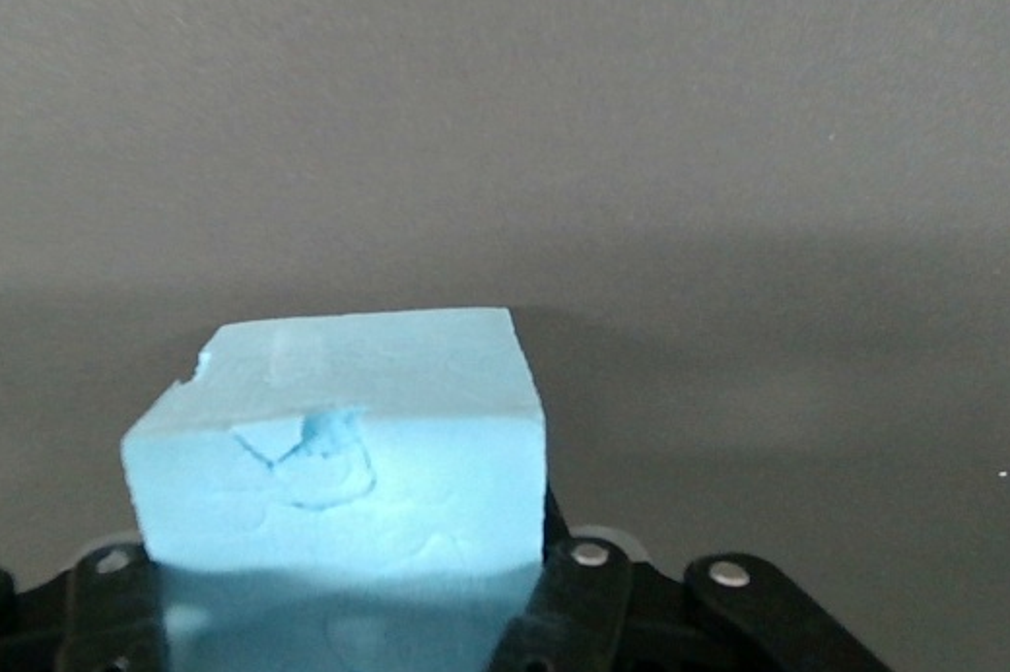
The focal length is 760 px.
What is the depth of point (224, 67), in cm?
16.2
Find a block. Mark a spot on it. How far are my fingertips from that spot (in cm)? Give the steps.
Where the fingertips would meet: pixel (374, 520), depth: about 16.4 cm
Block: pixel (340, 480), depth: about 11.2 cm
Ahead = object depth - fingertip depth = 11.2 - 16.4 = -5.2 cm
Right of the fingertips: about -0.2 cm
Down from the fingertips: about -2.6 cm
Straight-line distance = sqrt(ahead^2 + right^2 + down^2) = sqrt((-5.2)^2 + (-0.2)^2 + (-2.6)^2) = 5.8 cm
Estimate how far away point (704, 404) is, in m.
0.171
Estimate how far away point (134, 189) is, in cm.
16.6
